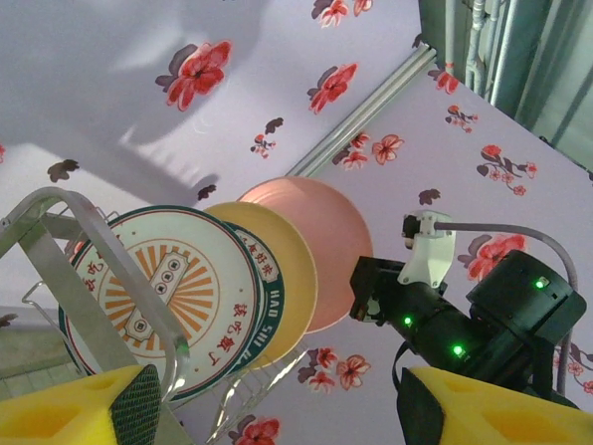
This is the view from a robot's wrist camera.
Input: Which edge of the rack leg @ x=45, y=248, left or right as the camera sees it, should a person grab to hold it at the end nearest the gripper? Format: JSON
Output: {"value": "right"}
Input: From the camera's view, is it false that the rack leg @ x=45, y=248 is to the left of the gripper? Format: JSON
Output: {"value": "no"}
